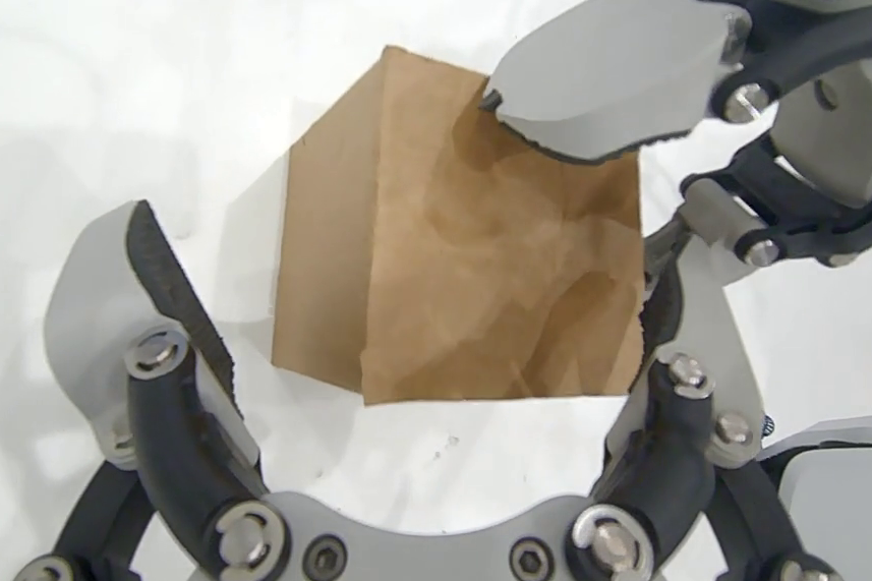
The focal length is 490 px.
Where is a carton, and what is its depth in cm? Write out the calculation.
Position in the image: (484, 241)
Opposite edges: (454, 401), (465, 68)
Size in pixels = √((465 - 454)² + (401 - 68)²) = 333 px
Physical size ≈ 7.6 cm
Depth = focal length · physical size / size in pixels = 490 · 7.6 / 333 = 11.2 cm
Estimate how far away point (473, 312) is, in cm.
11.1
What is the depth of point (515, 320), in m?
0.12
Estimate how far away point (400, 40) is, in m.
0.21
